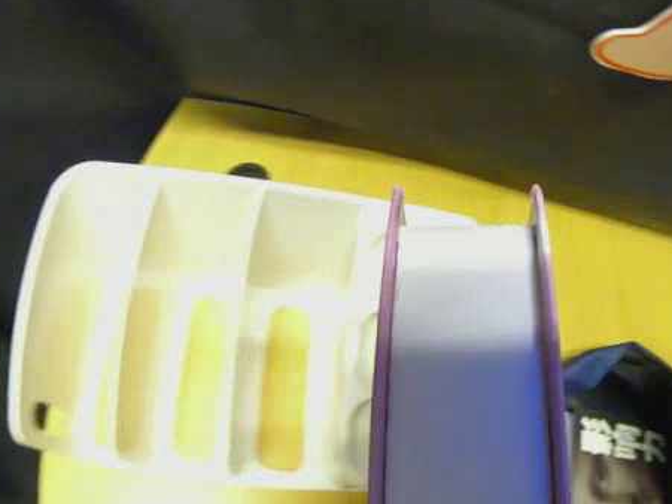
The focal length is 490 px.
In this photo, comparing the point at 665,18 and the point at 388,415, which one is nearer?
the point at 388,415

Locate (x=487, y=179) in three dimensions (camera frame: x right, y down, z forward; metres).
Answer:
(0.189, -0.109, 0.585)

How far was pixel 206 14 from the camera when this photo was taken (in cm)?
37.2

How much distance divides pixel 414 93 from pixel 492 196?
0.783ft

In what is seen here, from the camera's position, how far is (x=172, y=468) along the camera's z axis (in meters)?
0.411

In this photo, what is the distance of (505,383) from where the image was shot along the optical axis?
8.8 centimetres

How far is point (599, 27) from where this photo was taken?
0.948ft

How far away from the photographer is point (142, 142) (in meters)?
0.607

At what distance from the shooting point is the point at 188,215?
1.290 ft

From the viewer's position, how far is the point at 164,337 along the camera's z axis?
467mm

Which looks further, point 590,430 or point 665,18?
point 590,430

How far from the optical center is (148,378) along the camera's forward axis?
0.444 m

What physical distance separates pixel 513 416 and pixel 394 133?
1.563ft

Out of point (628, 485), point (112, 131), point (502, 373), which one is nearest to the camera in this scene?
point (502, 373)

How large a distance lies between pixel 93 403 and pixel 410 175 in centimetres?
47.8

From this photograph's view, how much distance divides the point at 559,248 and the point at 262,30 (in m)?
0.478

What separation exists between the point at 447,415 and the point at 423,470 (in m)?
0.013

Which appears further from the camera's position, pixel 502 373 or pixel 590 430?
pixel 590 430

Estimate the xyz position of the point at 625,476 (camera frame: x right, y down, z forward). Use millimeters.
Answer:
(287, 261, 372)

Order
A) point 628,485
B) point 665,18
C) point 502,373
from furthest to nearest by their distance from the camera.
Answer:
point 628,485, point 665,18, point 502,373

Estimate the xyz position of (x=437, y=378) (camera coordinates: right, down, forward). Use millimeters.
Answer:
(20, 29, 92)

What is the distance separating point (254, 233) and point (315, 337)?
0.153 m

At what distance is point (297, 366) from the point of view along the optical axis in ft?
1.570
